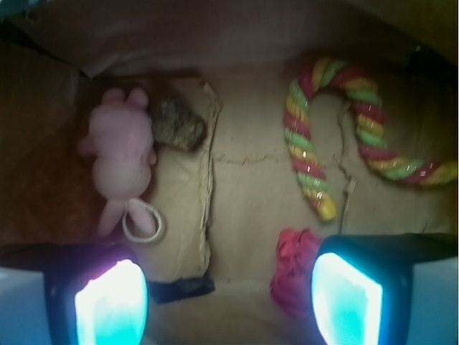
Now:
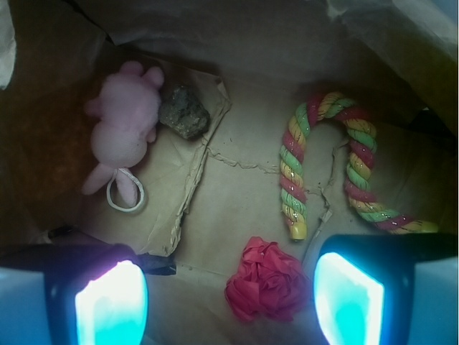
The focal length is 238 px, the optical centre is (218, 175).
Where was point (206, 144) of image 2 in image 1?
[209, 149]
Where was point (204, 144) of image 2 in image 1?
[206, 151]
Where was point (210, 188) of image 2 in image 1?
[225, 193]
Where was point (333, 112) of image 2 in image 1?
[327, 79]
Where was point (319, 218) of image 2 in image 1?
[344, 191]
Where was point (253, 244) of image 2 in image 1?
[286, 238]
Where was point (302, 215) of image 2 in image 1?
[326, 193]
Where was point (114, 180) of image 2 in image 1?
[127, 213]
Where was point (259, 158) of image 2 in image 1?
[266, 148]
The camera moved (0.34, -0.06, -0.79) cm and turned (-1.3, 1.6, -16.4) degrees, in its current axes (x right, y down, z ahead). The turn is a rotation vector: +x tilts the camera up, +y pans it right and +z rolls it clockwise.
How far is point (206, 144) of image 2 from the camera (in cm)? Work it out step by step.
Match in image 1: (209, 149)
Lens distortion: small
Without the rotation = (209, 149) rotated by (1.3, -1.6, 16.4) degrees = (211, 141)
Disparity in x = 211 - 206 = 5 px, too small to triangulate
Estimated depth ~ 17.7 cm
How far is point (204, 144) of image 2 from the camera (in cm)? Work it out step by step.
Match in image 1: (206, 151)
Lens distortion: small
Without the rotation = (206, 151) rotated by (1.3, -1.6, 16.4) degrees = (207, 142)
Disparity in x = 207 - 204 = 3 px, too small to triangulate
Estimated depth ~ 17.7 cm
